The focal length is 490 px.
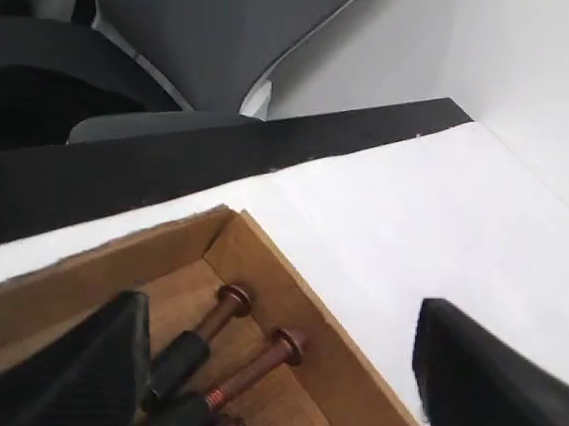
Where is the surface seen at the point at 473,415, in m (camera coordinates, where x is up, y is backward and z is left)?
(-0.037, -0.092, -0.034)

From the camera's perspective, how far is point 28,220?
24.5 centimetres

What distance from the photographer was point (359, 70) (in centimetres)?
72.1

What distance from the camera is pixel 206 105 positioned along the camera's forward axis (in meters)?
0.71

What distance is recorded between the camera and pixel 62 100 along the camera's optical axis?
0.71 metres

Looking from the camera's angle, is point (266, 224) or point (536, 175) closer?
point (266, 224)

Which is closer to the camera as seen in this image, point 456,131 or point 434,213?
point 434,213

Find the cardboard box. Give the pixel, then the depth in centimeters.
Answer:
(287, 270), 24.2 centimeters

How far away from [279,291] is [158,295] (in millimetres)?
60

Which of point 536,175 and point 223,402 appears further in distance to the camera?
point 536,175

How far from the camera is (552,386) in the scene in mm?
81

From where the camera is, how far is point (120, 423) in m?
0.10

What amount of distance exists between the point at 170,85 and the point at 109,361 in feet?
2.68

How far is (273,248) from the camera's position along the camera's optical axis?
0.809ft

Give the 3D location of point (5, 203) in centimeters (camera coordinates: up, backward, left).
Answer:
(0.5, -24.6, 14.0)

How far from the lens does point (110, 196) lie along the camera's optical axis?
0.28 meters

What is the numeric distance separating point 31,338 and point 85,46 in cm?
75.3

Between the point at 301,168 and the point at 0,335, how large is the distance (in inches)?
9.56
